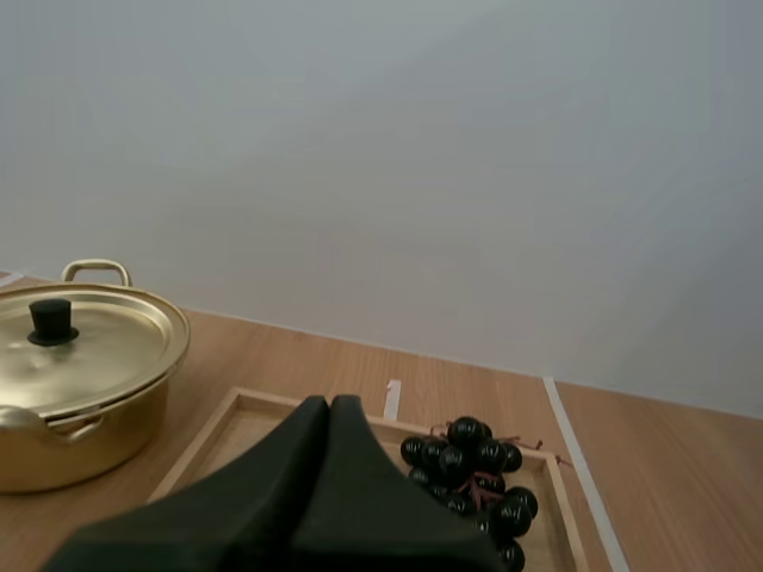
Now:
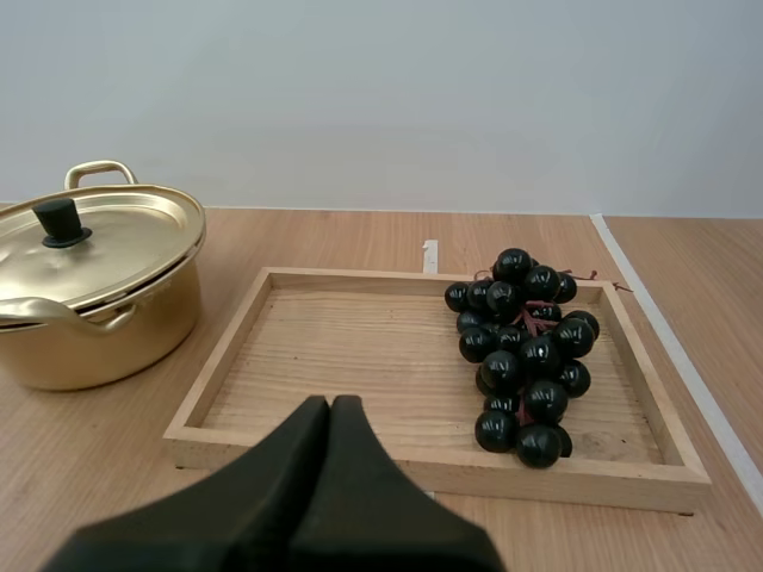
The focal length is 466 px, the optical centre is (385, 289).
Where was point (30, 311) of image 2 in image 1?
[3, 420]
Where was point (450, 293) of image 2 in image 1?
[406, 446]
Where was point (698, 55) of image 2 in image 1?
[640, 263]
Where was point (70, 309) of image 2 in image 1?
[41, 418]
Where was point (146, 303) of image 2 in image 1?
[114, 415]
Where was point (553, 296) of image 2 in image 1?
[500, 469]
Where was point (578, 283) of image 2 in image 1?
[524, 452]
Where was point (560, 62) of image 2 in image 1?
[529, 247]
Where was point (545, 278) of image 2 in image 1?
[494, 452]
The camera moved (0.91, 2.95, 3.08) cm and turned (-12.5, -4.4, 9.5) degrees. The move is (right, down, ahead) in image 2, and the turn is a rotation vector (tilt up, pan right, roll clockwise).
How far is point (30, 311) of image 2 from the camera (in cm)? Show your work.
In image 1: (3, 420)
Lens distortion: small
Corrected for the turn = (3, 420) rotated by (12.5, 4.4, -9.5) degrees = (91, 363)
Parallax in x = 91 - 30 = 61 px
Pixels from centre = 91 - 385 = -294 px
Depth = (focal length · move right - pixels from centre · move ahead) / parallax = (466 · 0.91 - (-294) · 3.08) / 61 = (424.06 - (-905.52)) / 61 = 1329.58 / 61 = 21.8 cm
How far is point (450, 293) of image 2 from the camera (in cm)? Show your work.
In image 1: (406, 446)
Lens distortion: small
Corrected for the turn = (406, 446) rotated by (12.5, 4.4, -9.5) degrees = (457, 332)
Parallax in y = 332 - 293 = 39 px
Pixels from centre = 332 - 289 = 43 px
Depth = (focal length · move down - pixels from centre · move ahead) / parallax = (466 · 2.95 - 43 · 3.08) / 39 = (1374.7 - 132.44) / 39 = 1242.26 / 39 = 31.9 cm
